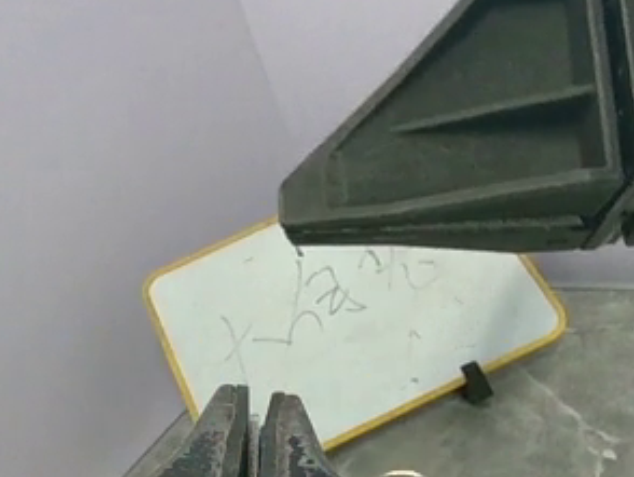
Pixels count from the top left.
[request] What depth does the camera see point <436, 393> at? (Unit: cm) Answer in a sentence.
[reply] The camera's distance to point <436, 393> comes out to 64.2 centimeters.
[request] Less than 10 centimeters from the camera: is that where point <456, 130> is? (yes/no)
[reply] no
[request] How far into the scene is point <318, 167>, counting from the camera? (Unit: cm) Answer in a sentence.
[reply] Point <318, 167> has a depth from the camera of 21.3 centimeters.
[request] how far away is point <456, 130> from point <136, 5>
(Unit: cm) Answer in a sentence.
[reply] Point <136, 5> and point <456, 130> are 61.5 centimeters apart.
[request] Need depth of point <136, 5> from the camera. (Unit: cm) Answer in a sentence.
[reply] The photo places point <136, 5> at a depth of 76.7 centimeters.
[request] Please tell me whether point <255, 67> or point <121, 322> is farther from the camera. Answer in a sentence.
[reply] For point <255, 67> versus point <121, 322>, the deeper object is point <255, 67>.
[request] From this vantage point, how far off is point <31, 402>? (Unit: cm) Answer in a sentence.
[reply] Seen from the camera, point <31, 402> lies at a depth of 68.5 centimeters.
